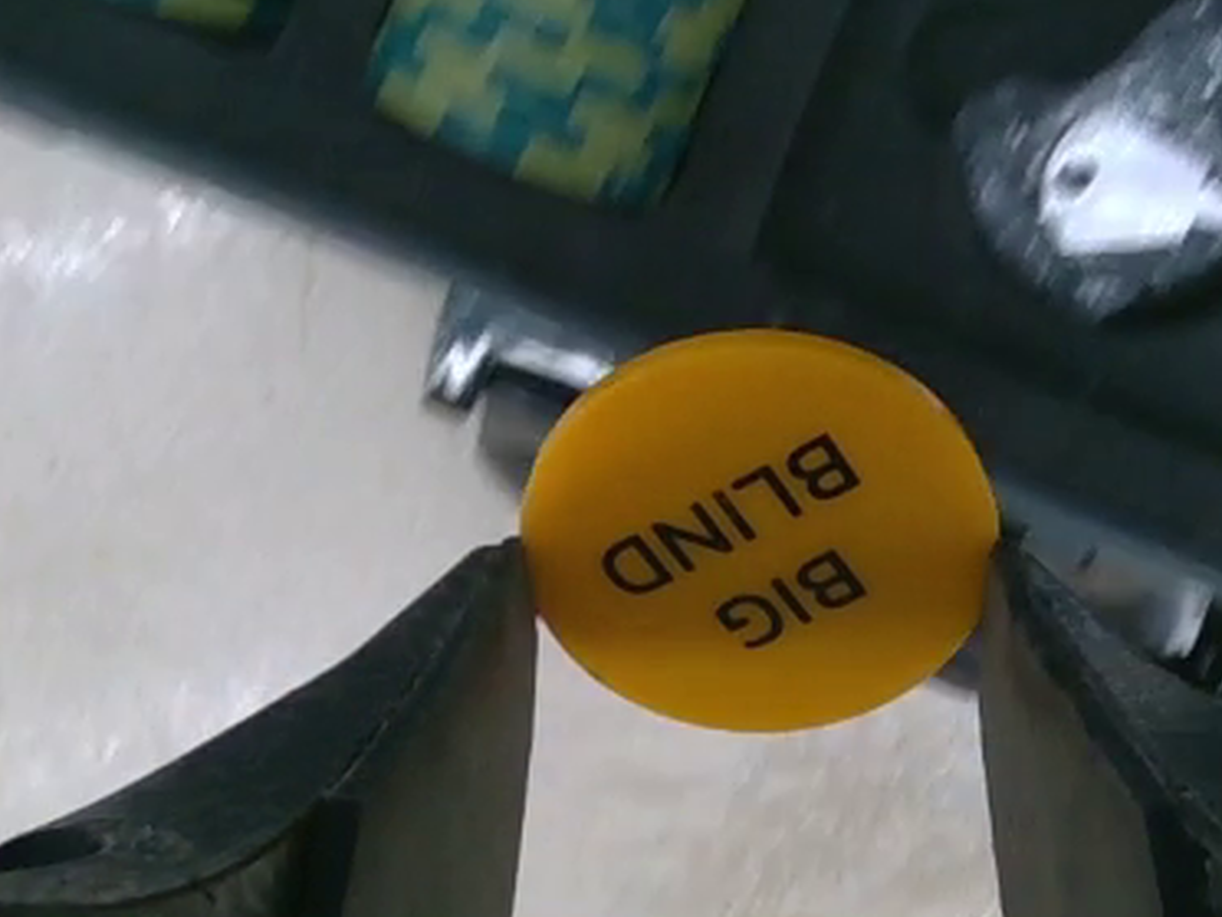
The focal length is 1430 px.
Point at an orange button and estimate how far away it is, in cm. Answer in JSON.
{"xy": [760, 504], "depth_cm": 14.0}
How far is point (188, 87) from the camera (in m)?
0.175
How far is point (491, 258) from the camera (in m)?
0.181
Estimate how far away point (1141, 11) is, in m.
0.189
